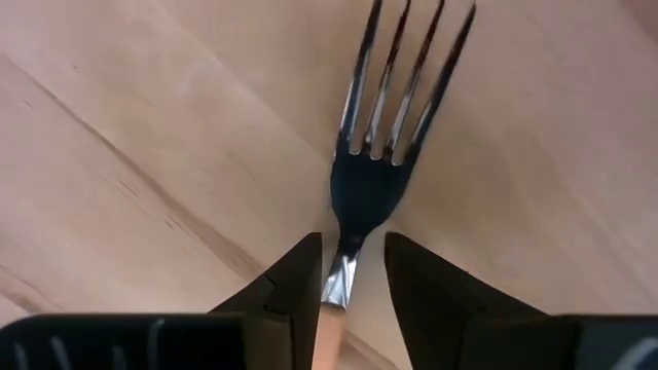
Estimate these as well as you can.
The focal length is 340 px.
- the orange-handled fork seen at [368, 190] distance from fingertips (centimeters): 2.1
